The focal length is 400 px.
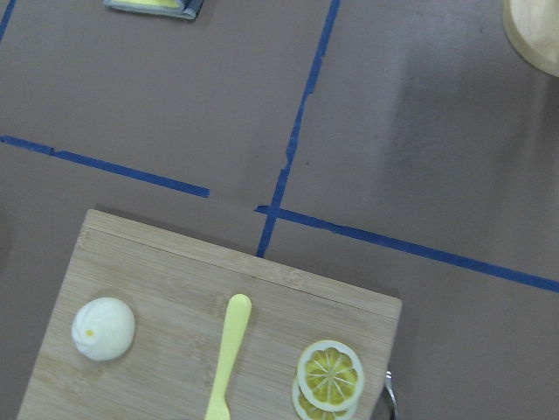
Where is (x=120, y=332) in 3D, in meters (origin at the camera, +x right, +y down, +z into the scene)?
(-0.149, 0.116, 0.376)

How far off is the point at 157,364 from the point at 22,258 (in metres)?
0.201

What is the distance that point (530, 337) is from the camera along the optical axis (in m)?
0.358

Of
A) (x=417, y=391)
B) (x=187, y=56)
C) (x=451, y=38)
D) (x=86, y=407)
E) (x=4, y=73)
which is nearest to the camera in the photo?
(x=417, y=391)

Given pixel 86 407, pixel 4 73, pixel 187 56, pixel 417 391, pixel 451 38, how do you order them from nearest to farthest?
pixel 417 391, pixel 86 407, pixel 451 38, pixel 187 56, pixel 4 73

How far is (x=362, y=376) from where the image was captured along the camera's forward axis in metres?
0.352

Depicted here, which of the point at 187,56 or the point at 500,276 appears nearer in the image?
the point at 500,276

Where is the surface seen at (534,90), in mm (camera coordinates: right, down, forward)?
(249, -115, 394)

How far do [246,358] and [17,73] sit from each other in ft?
1.417

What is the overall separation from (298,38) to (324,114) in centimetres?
9.2

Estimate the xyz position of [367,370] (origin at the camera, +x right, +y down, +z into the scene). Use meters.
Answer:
(0.077, 0.143, 0.357)

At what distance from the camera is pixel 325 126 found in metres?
0.419

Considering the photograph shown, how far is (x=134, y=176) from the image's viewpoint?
443mm

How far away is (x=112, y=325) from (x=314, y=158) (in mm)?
253

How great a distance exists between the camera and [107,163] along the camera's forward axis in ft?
1.476

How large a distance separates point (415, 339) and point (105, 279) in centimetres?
31.0

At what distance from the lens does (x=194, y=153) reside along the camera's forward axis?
43.6 centimetres

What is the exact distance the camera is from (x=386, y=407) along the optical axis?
0.363 metres

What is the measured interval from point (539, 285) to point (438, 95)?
0.663 feet

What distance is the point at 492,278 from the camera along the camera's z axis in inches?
14.60

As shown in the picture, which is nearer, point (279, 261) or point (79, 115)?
point (279, 261)

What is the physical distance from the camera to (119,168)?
0.447 meters
